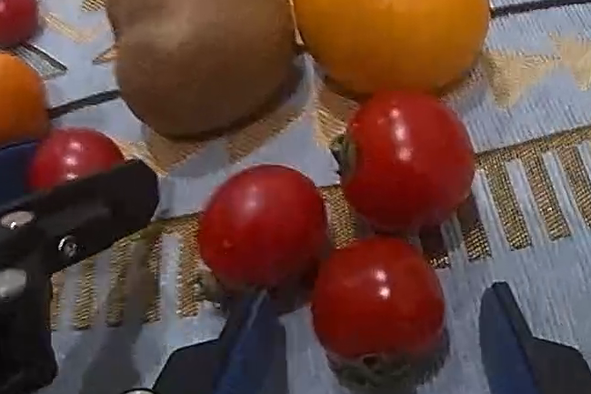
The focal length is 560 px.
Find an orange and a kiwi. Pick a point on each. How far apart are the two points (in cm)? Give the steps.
Orange: pixel (390, 1), depth ≈ 14.1 cm
Kiwi: pixel (198, 9), depth ≈ 13.8 cm
Offset across the image ≈ 5.0 cm
Depth offset = 14.1 - 13.8 = 0.3 cm
Straight-line distance = √(offset across the image² + depth offset²) = √(5.0² + 0.3²) = 5.0 cm
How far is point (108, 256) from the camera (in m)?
0.14
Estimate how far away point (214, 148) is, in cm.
16.4
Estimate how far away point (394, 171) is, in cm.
12.1
